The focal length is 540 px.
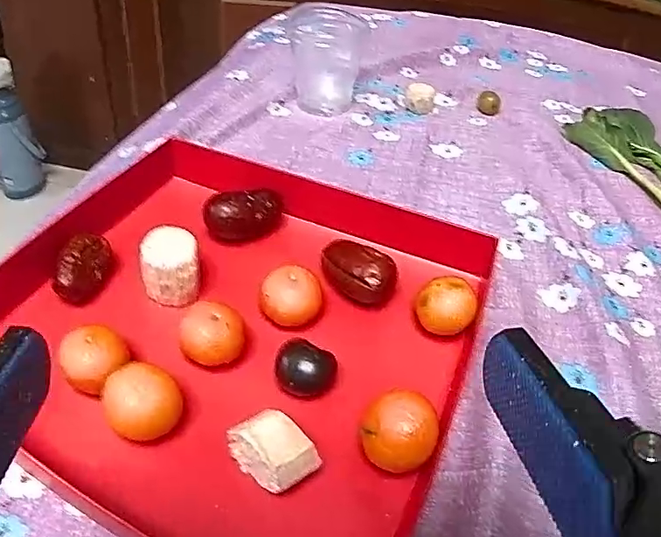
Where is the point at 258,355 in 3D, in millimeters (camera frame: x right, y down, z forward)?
(-36, 45, 273)

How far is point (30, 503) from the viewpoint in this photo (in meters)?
0.197

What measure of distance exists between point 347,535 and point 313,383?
0.074 meters

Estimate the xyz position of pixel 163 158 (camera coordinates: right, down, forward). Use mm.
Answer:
(-117, -75, 357)

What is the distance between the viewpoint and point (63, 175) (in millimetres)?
1650

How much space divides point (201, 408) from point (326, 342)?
2.98 inches

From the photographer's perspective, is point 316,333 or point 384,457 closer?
point 384,457

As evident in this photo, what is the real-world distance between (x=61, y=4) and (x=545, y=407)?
5.355ft

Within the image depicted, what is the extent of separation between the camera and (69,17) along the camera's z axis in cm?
130.1

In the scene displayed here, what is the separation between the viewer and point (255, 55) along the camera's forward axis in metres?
0.558

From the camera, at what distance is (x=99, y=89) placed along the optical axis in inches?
57.23

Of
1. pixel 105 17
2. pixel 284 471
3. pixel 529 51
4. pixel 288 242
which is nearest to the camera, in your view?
pixel 284 471

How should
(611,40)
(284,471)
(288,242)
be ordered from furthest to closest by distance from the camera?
1. (611,40)
2. (288,242)
3. (284,471)

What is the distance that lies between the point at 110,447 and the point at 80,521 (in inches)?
1.52

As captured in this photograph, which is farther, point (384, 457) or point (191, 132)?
point (191, 132)

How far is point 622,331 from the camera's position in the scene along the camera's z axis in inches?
11.84

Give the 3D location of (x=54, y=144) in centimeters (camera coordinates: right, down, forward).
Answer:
(-94.5, -40.3, 163.7)

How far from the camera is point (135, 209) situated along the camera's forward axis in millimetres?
343

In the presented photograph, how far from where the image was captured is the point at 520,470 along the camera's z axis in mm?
235

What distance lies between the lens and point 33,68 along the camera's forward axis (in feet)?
4.758

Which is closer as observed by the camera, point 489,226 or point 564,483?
point 564,483

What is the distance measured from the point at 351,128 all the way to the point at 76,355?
1.045ft

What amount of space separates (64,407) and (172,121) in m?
0.286
